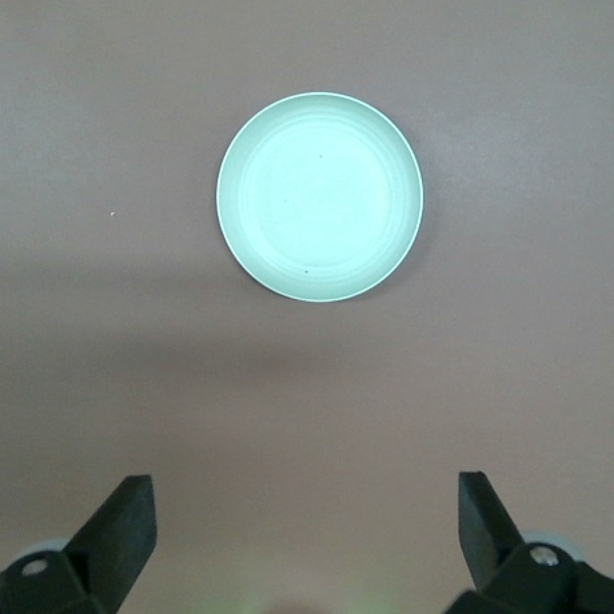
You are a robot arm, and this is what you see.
Determine whether the pale green plate at (321, 192) is narrower than 10 centimeters. (yes/no)
=> no
Tell me the distance between the camera and the pale green plate at (321, 192). Report lengths in centimetres. Just the number.
=> 57.5
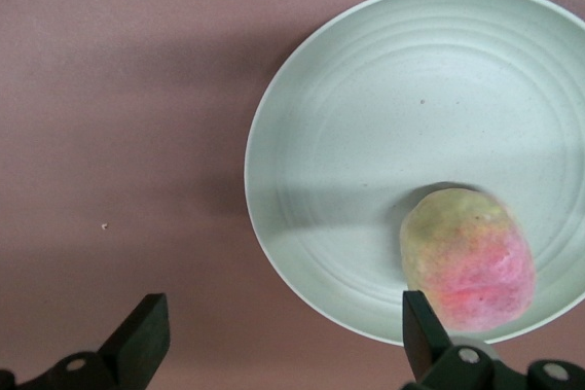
Determine whether the peach at (466, 253) is narrower than 3 centimeters. (yes/no)
=> no
Tell me the distance between the camera and the peach at (466, 253). Report lengths in centimetres. Just the number.
=> 20.1
